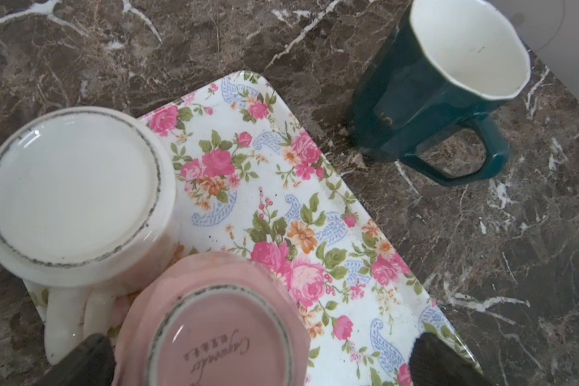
Putting the pink faceted mug located at (211, 349) and the dark teal mug located at (453, 41) in a lunchbox without changing their sideways order in the image, on which side does the pink faceted mug located at (211, 349) end up: left or right?
left
If a divider is placed between the pink faceted mug located at (211, 349) and the dark teal mug located at (453, 41), on which side of it in the image does the pink faceted mug located at (211, 349) end up, right or left?
left
When the gripper slides sideways to push the white mug located at (79, 225), which side of the gripper leads, right or left, from the camera's view?
left
In a NumPy image array indexed as img[row, col] with row 0 at the top, is the row index of the white mug located at (79, 225) larger than that of the pink faceted mug located at (211, 349)?
no
If they were matching objects, which would take up more pixels in this wrist-camera shot, the pink faceted mug located at (211, 349) or the dark teal mug located at (453, 41)?
the pink faceted mug
